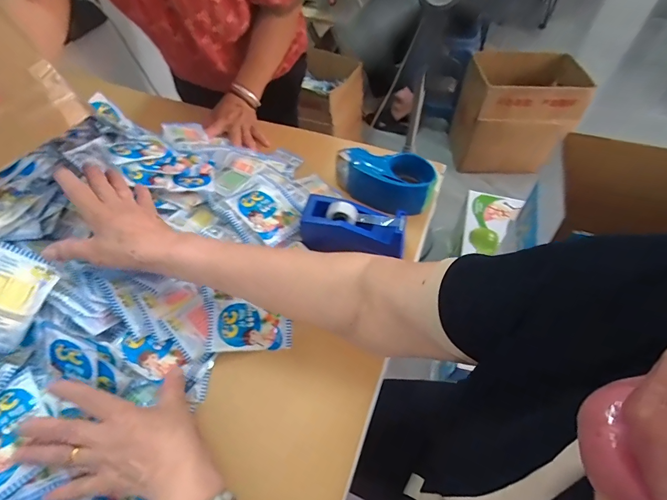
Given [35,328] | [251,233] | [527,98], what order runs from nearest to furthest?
1. [35,328]
2. [251,233]
3. [527,98]

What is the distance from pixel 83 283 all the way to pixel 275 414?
27.2cm

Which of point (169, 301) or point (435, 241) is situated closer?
point (169, 301)

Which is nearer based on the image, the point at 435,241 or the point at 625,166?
the point at 625,166

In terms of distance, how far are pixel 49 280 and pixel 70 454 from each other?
178 millimetres

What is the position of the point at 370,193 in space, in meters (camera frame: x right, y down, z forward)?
(0.061, -0.093, 0.597)

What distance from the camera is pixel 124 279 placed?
43.2 centimetres

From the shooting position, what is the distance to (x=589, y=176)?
2.121 ft

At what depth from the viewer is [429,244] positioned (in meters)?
1.338

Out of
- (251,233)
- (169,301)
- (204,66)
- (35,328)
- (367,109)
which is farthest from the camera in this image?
(367,109)

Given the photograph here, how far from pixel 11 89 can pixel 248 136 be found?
0.366 m

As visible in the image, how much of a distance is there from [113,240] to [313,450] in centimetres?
33.2

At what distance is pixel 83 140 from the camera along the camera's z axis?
0.553 metres

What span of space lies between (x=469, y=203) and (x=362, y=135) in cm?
69.0

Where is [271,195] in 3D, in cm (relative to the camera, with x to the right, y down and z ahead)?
(-9.4, -8.3, 54.7)

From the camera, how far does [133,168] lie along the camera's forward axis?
520 millimetres

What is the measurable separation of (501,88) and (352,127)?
622mm

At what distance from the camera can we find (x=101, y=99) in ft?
2.017

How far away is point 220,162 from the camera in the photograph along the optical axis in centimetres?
61.5

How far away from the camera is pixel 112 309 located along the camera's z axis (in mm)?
417

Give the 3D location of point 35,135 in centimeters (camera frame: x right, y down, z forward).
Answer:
(-33.1, -12.7, 40.1)

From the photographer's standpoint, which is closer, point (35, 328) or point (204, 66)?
point (35, 328)

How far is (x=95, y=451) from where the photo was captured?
33.5 centimetres
